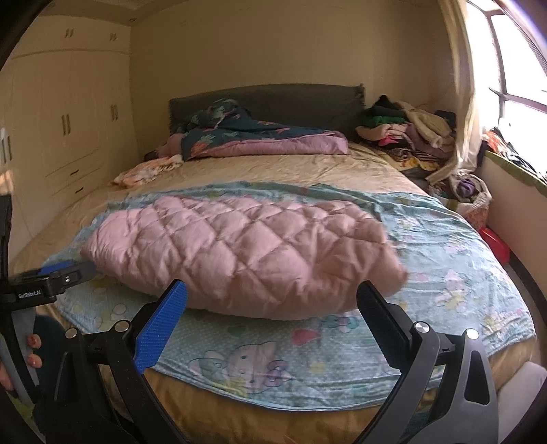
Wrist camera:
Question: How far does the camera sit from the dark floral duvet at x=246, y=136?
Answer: Maybe 54.1 in.

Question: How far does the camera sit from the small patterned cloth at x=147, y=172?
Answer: Maybe 43.7 in.

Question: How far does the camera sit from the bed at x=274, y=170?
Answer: Maybe 39.5 in.

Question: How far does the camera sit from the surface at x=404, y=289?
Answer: Maybe 11.8 in.

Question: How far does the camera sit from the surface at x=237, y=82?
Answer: Maybe 76.7 in.

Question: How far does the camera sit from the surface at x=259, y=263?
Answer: Maybe 10.7 in.

